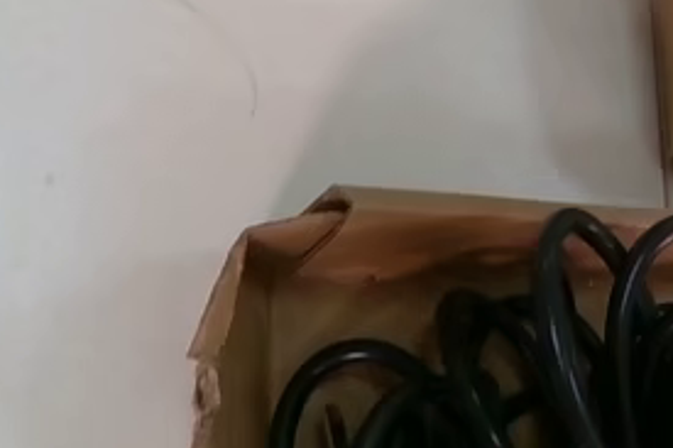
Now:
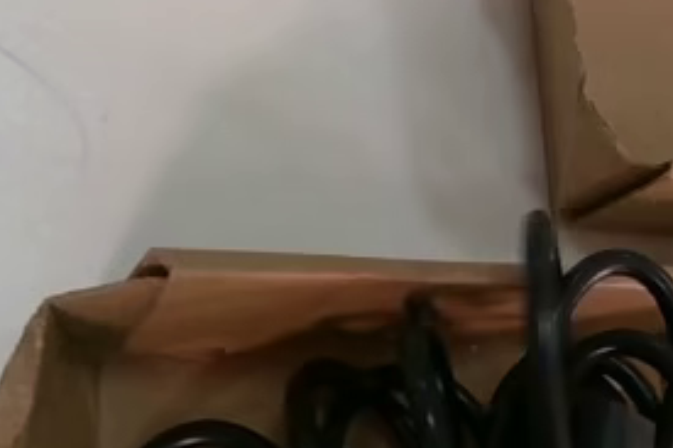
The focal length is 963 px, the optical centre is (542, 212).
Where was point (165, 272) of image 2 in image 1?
[345, 207]
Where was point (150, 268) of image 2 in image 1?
[332, 202]
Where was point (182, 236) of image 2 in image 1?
[337, 173]
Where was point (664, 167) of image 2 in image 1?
out of view
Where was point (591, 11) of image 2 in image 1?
out of view
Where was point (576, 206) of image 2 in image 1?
out of view
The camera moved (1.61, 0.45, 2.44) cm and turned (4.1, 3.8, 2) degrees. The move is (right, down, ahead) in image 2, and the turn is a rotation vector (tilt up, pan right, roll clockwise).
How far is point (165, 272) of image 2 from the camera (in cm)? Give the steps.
In image 1: (345, 207)
Lens distortion: small
With the camera's turn undone = (345, 207) rotated by (-4.1, -3.8, -2) degrees = (278, 285)
Shift in x = 278 - 165 = 113 px
Pixels from centre = 278 - 542 = -264 px
Depth = (focal length × move right - pixels from centre × move ahead) / shift = (963 × 1.61 - (-264) × 2.44) / 113 = (1550.43 - (-644.16)) / 113 = 2194.59 / 113 = 19.4 cm
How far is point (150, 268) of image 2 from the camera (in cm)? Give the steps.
In image 1: (332, 202)
Lens distortion: small
With the camera's turn undone = (332, 202) rotated by (-4.1, -3.8, -2) degrees = (264, 280)
Shift in x = 264 - 150 = 114 px
Pixels from centre = 264 - 542 = -278 px
Depth = (focal length × move right - pixels from centre × move ahead) / shift = (963 × 1.61 - (-278) × 2.44) / 114 = (1550.43 - (-678.32)) / 114 = 2228.75 / 114 = 19.6 cm
